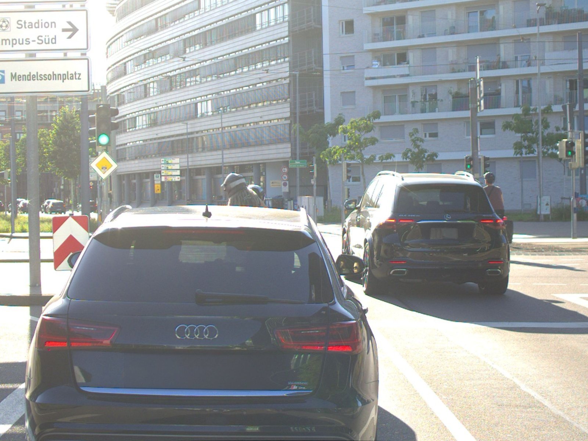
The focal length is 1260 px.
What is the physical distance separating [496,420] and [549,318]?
22.6 feet

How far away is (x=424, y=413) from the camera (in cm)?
877

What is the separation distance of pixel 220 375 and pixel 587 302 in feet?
39.9

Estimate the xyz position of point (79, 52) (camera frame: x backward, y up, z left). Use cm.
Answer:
(-1844, 245, 315)

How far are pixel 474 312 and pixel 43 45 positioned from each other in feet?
24.6

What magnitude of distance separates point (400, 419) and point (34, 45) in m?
11.5

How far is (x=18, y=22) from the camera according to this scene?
1842 centimetres

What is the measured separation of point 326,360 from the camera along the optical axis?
6023 mm

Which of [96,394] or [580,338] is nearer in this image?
[96,394]

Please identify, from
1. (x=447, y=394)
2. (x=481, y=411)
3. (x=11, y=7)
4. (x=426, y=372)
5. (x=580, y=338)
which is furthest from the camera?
(x=11, y=7)

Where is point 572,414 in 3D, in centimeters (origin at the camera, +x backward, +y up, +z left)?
(-884, -135, -195)

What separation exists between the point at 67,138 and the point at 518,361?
61.9 metres

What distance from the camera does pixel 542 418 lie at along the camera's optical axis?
875cm

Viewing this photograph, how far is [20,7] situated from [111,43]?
148 centimetres

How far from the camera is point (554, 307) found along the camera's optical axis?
54.7 ft

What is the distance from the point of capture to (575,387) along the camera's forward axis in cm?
1000

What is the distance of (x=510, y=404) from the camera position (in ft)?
30.4

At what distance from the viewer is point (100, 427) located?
5.86 meters

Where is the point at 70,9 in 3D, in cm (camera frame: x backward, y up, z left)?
(-1864, 312, 332)

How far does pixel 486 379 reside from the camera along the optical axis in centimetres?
1047

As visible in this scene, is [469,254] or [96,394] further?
[469,254]

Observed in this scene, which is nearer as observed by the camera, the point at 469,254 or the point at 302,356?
the point at 302,356

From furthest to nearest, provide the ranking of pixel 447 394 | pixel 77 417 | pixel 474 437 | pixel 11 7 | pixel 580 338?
pixel 11 7
pixel 580 338
pixel 447 394
pixel 474 437
pixel 77 417
